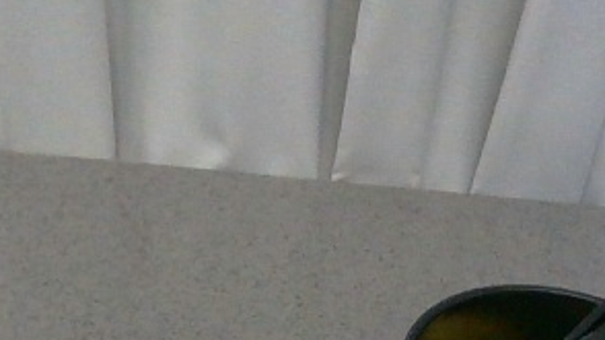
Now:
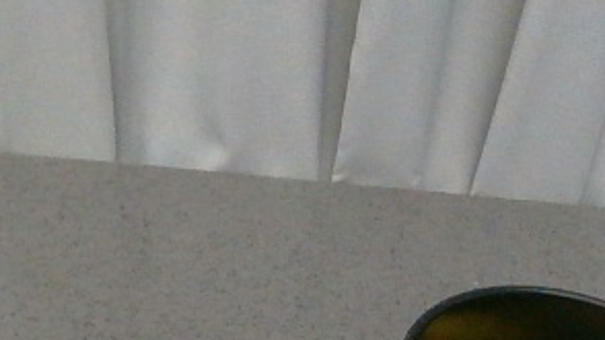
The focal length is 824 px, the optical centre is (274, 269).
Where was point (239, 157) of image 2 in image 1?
[239, 155]
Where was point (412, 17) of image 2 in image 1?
[412, 15]
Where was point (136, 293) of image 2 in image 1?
[136, 292]
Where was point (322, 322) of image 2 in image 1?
[322, 321]
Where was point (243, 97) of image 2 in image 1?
[243, 96]
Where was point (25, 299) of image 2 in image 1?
[24, 298]
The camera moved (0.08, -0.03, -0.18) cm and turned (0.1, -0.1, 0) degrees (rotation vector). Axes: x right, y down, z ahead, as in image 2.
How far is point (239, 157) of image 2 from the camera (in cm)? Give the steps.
Same point in image 1: (239, 155)
Lens distortion: small
Without the rotation = (239, 155) rotated by (-0.1, 0.1, 0) degrees = (240, 156)
Shift in x = 240 - 239 = 1 px, too small to triangulate
Depth ~ 74.0 cm
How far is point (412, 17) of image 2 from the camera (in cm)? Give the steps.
Same point in image 1: (412, 15)
Lens distortion: small
Without the rotation = (412, 15) rotated by (-0.1, 0.1, 0) degrees = (413, 16)
Shift in x = 413 - 412 = 1 px, too small to triangulate
Depth ~ 64.8 cm
